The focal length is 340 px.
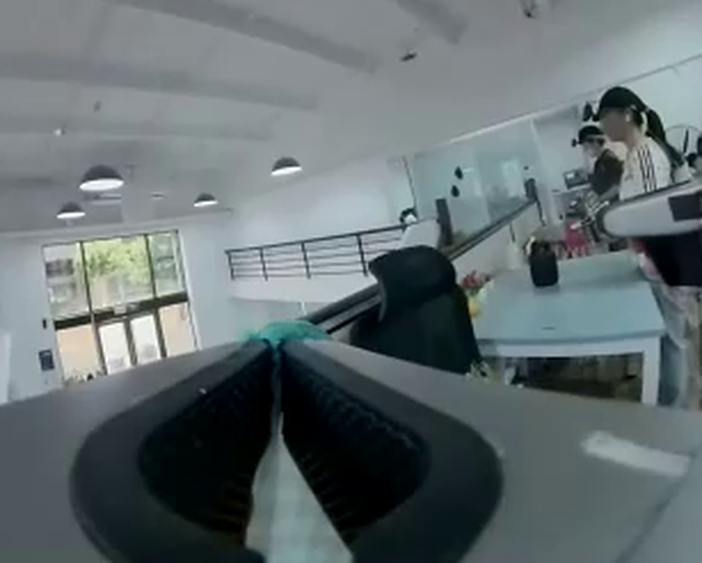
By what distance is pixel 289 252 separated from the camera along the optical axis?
679.1cm

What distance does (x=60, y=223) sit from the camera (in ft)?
16.38

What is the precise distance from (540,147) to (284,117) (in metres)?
4.62

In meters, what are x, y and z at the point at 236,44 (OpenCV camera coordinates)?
(-1.362, -2.923, 3.434)

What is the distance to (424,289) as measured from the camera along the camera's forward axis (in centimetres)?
108.0

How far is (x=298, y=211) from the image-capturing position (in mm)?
6615

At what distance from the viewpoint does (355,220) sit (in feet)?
20.26

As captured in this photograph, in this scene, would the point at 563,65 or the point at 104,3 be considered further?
the point at 563,65

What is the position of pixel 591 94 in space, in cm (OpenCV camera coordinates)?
(329.2, -216.5, 379.2)

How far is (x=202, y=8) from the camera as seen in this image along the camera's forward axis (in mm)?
2580

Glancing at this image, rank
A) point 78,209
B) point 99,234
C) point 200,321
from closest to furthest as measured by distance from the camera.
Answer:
point 78,209, point 99,234, point 200,321

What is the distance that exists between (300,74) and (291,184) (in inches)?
90.08

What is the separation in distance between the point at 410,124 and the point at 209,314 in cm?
536.1

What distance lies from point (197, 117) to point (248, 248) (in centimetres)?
316.6

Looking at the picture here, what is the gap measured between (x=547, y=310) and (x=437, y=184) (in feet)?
14.97

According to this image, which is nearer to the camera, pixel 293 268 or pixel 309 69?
pixel 309 69

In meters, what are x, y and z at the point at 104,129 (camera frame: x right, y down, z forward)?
(-3.705, -2.129, 3.968)

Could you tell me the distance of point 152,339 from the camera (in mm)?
6497

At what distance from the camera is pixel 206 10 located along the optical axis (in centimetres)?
262.5

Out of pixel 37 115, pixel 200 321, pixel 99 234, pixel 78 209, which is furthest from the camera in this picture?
pixel 200 321

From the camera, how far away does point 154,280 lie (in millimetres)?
6449

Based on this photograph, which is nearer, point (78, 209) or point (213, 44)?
point (213, 44)

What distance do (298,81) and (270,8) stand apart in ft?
6.44
